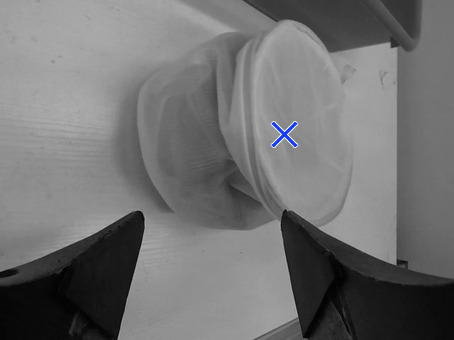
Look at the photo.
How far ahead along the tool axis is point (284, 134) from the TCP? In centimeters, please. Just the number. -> 7.5
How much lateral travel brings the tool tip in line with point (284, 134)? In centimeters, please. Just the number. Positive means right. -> 4.7
